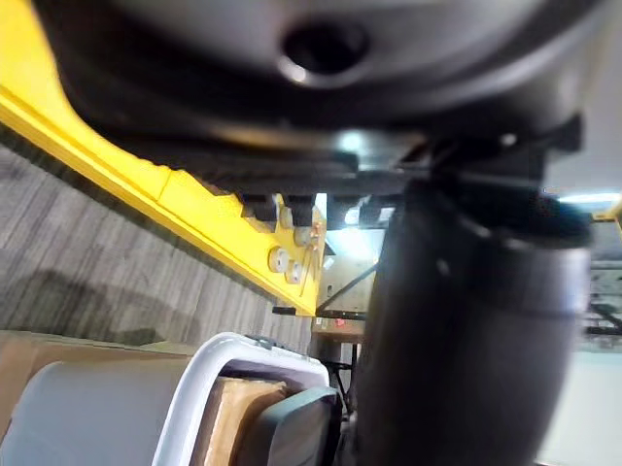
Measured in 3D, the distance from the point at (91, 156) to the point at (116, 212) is 30 centimetres.
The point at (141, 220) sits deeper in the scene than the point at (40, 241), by 22 centimetres.
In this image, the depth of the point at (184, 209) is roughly 68 centimetres.
